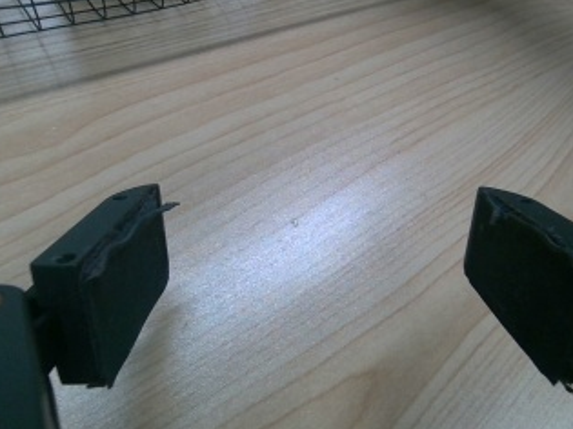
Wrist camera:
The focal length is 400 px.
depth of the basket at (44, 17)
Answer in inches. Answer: 6.9in or so.
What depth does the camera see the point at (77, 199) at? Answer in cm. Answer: About 13.2cm.
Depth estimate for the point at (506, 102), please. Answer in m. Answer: 0.204m or so.
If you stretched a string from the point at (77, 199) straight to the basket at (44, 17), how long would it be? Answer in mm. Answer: Roughly 100mm in a straight line.
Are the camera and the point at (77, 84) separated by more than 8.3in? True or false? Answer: False.
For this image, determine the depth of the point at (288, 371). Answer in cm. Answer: Approximately 11.5cm.
